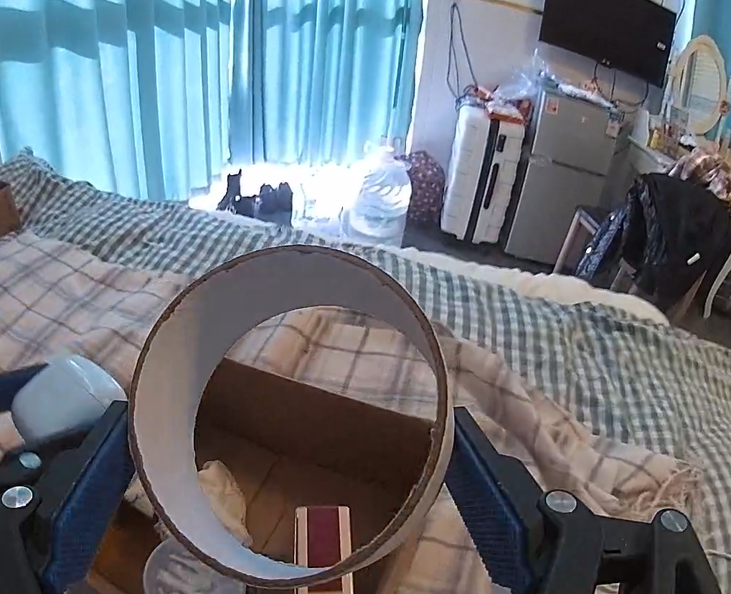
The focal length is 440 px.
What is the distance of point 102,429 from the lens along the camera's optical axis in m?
0.09

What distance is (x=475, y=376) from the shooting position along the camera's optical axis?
42.1 cm

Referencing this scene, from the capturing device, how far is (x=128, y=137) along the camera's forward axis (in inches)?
51.44

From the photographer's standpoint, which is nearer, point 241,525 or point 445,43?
point 241,525

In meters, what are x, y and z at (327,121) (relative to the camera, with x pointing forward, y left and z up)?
(2.287, 0.186, 0.957)

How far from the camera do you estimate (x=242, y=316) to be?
5.35 inches

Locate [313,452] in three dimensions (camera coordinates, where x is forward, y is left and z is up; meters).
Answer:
(0.343, 0.040, -0.126)

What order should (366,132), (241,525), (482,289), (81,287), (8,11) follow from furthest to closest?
(366,132) → (8,11) → (482,289) → (81,287) → (241,525)

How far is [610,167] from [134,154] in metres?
2.11

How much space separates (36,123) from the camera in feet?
2.88

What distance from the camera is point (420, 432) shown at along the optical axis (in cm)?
28.1

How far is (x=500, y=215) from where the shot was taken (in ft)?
6.38

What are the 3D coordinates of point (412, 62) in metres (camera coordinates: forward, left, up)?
(2.044, -0.282, 1.188)

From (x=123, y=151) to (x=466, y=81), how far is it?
5.287 feet

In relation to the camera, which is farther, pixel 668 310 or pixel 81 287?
pixel 668 310

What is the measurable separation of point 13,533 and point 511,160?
6.430 ft

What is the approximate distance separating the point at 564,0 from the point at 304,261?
2.24 meters

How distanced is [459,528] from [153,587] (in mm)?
238

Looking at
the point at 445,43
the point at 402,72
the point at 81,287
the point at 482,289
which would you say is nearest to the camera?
the point at 81,287

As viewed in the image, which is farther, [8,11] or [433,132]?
[433,132]

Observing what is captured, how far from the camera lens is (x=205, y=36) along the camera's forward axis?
161.2cm

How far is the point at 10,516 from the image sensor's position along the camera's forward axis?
5.6 centimetres

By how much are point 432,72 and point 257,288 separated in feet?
7.25
